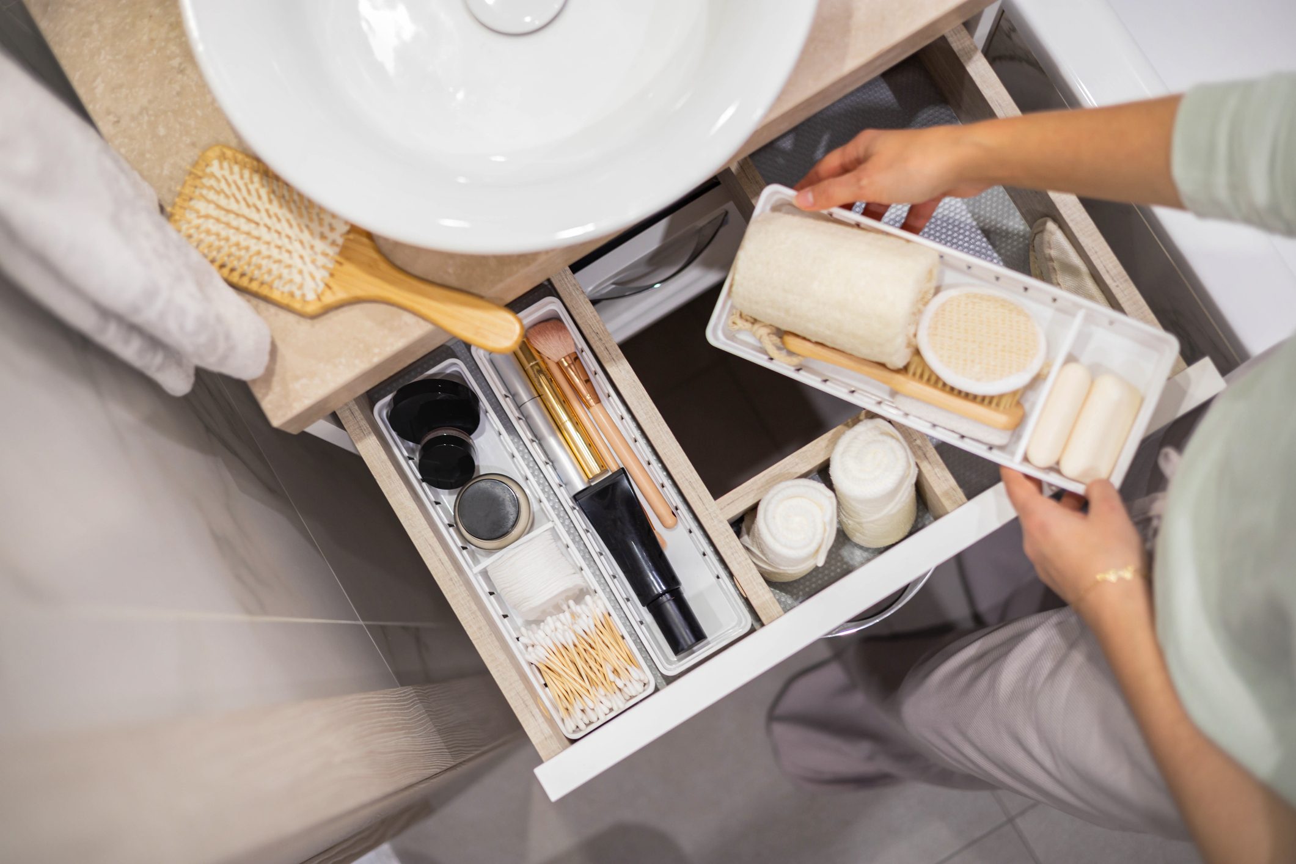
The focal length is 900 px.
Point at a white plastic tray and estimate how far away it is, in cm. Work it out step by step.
Location: (1045, 306)
Edge pixels: (722, 298), (1161, 380)
Span in the image = sqrt((1161 - 722)^2 + (380 - 298)^2) = 447 px
True span: about 30.0 cm
Distance = focal length * true span / span in the image = 900 * 30.0 / 447 = 60.4 cm
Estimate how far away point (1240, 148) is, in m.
0.440
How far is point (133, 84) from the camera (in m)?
0.557
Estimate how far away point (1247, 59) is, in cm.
78.8
